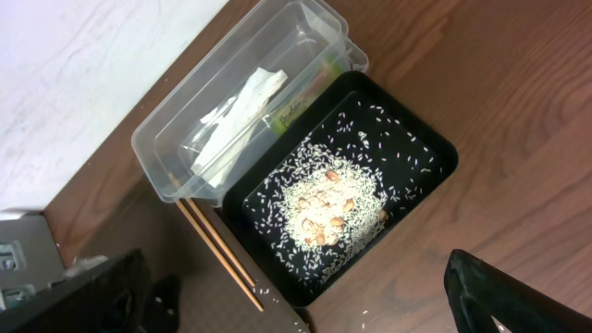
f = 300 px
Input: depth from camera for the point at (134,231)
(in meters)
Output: 0.522 meters.
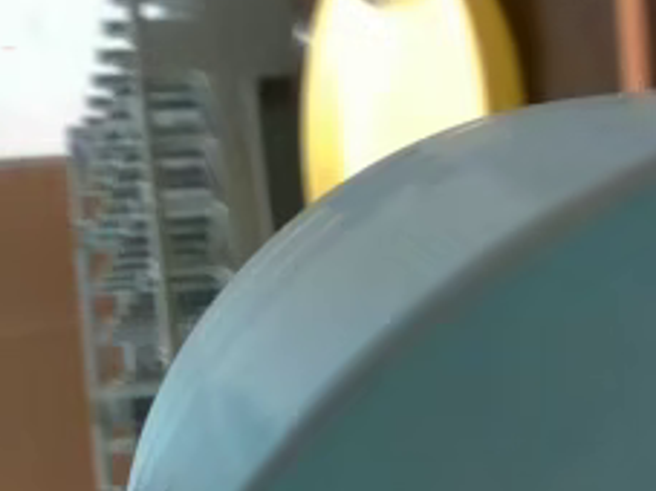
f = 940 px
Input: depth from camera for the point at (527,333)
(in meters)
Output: 0.132 meters.
